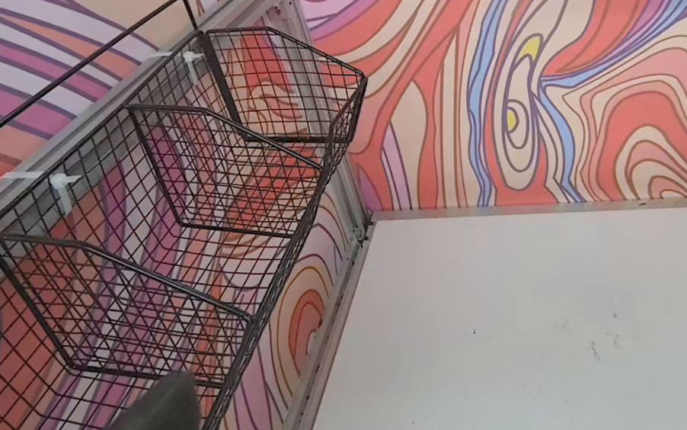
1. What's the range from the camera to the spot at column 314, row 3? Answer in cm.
65.0 centimetres
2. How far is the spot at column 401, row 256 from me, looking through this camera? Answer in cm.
76.1 centimetres
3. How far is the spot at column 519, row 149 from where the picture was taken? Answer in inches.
28.0 inches
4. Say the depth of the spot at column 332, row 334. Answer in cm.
72.6 centimetres
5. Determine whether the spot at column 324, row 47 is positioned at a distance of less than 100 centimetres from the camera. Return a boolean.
true
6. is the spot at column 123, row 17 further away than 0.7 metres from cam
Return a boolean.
false
